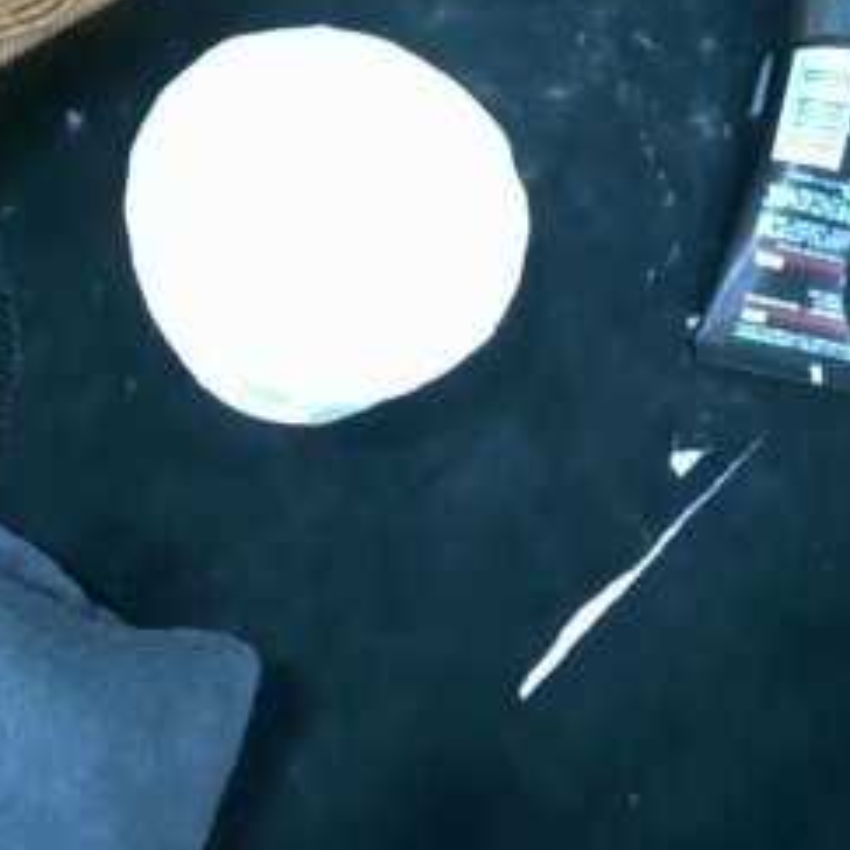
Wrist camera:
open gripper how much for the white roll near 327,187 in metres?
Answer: 0.104 metres.
